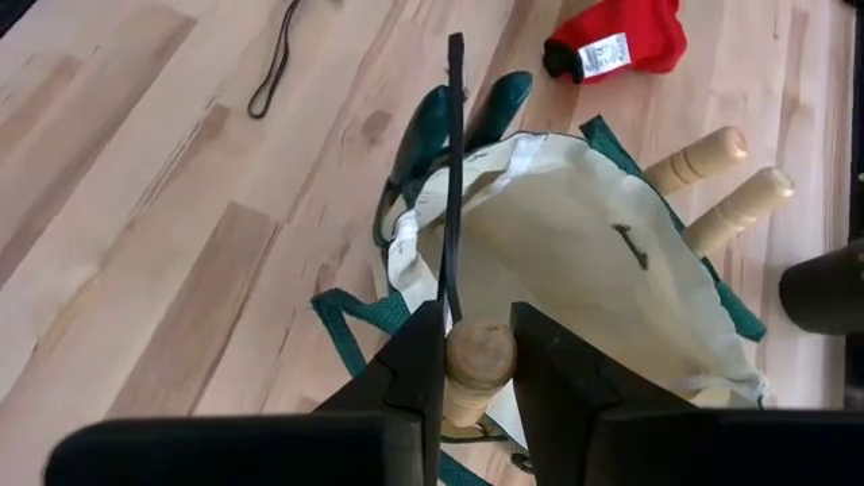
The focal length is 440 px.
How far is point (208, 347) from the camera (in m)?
0.279
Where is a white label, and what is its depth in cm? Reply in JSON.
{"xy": [604, 54], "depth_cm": 36.0}
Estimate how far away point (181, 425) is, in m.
0.034
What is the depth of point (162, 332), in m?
0.275
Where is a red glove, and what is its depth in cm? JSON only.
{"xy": [625, 34], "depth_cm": 36.4}
